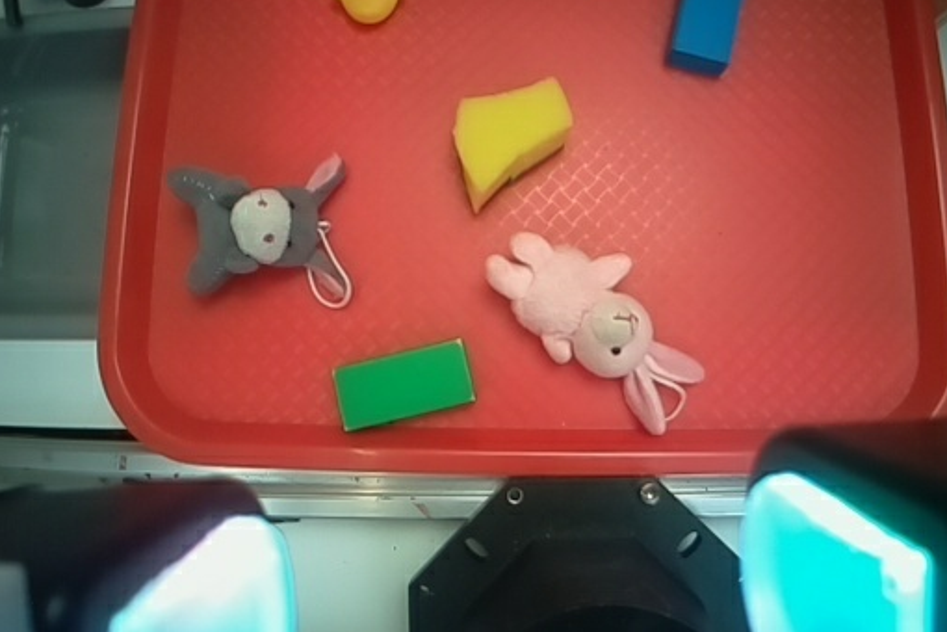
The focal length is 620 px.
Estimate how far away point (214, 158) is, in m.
0.300
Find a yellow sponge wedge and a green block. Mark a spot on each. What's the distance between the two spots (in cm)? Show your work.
Yellow sponge wedge: pixel (511, 140), depth ≈ 27.4 cm
Green block: pixel (403, 383), depth ≈ 27.4 cm
Gap across the image ≈ 11.9 cm
Depth gap = 27.4 − 27.4 = 0.0 cm
Straight-line distance = √(gap across the image² + depth gap²) = √(11.9² + 0.0²) = 11.9 cm
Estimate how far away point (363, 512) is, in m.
0.282
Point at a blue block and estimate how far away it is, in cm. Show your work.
Position in the image: (706, 10)
Edges: (678, 7), (738, 20)
Apparent size = √((738 − 678)² + (20 − 7)²) = 61 px
True size ≈ 3.1 cm
Depth = focal length × true size / apparent size = 620 × 3.1 / 61 = 31.5 cm
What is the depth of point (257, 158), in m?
0.300
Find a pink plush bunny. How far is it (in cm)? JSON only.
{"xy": [591, 322], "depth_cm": 26.4}
